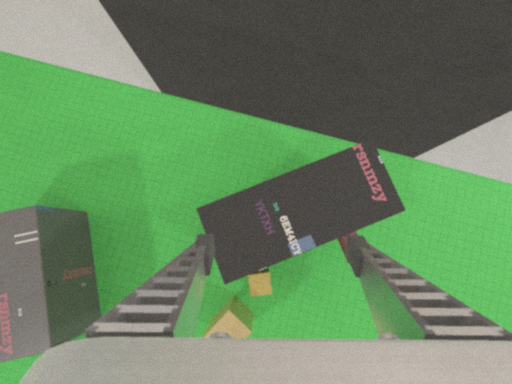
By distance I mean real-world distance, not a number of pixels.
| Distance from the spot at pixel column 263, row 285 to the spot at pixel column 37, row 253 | 23.3 centimetres |
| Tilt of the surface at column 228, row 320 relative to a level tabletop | 0 degrees |
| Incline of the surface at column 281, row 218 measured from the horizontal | 0 degrees |
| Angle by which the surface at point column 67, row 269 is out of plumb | 0 degrees |
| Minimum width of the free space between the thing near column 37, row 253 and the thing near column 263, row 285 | 19.4 centimetres |
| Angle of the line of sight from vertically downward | 8 degrees |
